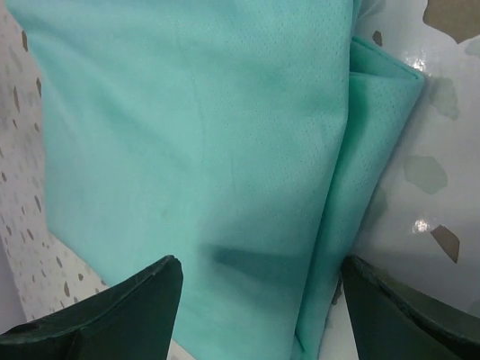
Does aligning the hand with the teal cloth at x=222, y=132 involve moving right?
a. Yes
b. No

b

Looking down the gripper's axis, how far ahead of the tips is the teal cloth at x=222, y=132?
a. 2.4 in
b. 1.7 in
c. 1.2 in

b

